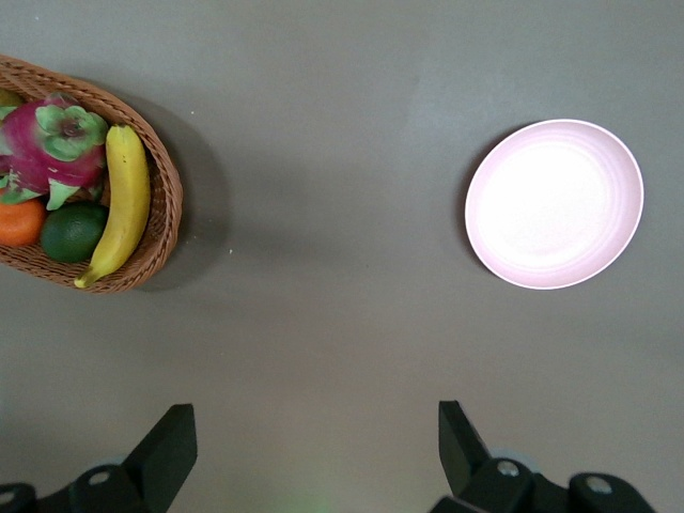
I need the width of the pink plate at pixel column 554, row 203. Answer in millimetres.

About 197 mm, judging by the image.

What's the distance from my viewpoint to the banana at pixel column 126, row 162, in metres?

Around 0.45 m.

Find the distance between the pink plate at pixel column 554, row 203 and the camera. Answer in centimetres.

Close to 49 cm.

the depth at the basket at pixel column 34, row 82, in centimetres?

Looks like 46 cm.

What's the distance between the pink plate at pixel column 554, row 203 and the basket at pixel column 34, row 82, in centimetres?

It's about 61 cm.

